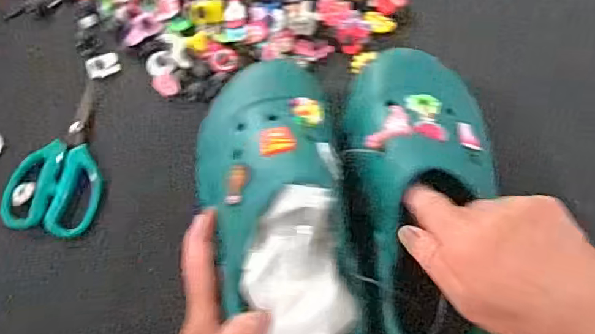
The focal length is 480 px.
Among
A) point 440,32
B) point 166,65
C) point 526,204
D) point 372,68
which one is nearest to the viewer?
point 526,204

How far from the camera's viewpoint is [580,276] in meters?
0.242

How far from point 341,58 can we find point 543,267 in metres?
0.300

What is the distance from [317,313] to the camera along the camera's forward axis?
28.7cm

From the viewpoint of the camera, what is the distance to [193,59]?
486 mm

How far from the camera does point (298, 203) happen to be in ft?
0.965

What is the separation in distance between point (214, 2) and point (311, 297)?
327mm

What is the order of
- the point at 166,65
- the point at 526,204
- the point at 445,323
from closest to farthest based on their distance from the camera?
the point at 526,204, the point at 445,323, the point at 166,65

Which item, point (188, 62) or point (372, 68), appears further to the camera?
point (188, 62)

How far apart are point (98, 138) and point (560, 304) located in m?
0.415

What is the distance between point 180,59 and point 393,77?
0.706 ft

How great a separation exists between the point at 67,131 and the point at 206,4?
18.0 centimetres

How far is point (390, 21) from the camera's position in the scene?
49.9 centimetres

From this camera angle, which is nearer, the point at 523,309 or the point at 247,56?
the point at 523,309

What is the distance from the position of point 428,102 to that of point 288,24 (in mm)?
187

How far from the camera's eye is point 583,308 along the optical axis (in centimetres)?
23.8

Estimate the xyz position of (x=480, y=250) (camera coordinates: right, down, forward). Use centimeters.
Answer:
(10.1, 4.7, 26.3)

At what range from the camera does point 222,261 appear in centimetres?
33.2

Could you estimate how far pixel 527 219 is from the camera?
0.870 ft

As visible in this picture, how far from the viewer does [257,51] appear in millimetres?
485

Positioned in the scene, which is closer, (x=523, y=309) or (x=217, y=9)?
(x=523, y=309)

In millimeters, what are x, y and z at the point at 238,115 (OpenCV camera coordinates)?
(-45, -38, 372)

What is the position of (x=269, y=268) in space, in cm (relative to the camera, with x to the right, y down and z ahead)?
(-1.8, 6.5, 30.1)
